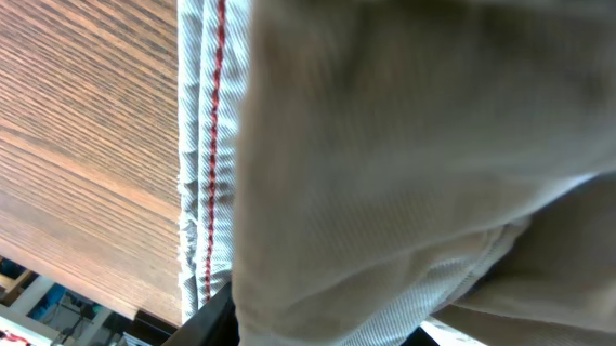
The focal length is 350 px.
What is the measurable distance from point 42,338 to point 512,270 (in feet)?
4.429

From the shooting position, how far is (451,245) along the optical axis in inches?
2.85

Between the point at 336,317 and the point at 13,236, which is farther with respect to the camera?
the point at 13,236

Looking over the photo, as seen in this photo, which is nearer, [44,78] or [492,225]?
[492,225]

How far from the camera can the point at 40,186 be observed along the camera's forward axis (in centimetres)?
17.0

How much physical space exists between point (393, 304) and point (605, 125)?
5.0 centimetres

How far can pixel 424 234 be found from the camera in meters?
0.070

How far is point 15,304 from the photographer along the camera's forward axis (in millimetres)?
1097

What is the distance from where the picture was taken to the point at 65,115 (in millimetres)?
116

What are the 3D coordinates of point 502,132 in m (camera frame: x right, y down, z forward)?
(0.034, -0.007, 0.061)

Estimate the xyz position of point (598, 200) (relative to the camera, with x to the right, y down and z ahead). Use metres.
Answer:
(0.060, 0.006, 0.072)

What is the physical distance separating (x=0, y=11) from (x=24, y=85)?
0.028 meters

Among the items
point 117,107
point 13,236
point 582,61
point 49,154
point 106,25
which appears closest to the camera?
point 582,61

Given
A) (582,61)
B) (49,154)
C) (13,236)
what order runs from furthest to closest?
1. (13,236)
2. (49,154)
3. (582,61)

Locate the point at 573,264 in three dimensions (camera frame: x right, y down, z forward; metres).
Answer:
(0.063, 0.022, 0.082)

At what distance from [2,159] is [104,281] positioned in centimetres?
13.3

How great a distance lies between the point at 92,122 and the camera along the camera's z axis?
11.5 cm

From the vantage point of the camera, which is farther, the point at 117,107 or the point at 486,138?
the point at 117,107

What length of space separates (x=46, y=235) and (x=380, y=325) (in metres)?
0.240

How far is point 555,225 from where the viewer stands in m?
0.079

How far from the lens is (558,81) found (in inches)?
2.22

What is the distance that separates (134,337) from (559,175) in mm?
324

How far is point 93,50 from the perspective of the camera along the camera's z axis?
90 millimetres
